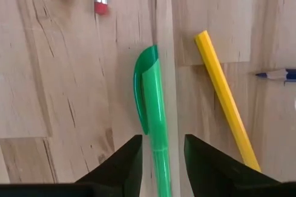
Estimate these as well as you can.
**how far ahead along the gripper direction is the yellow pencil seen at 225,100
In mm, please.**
15

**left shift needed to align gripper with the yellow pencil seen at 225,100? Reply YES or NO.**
NO

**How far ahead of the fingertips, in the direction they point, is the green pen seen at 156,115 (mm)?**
15

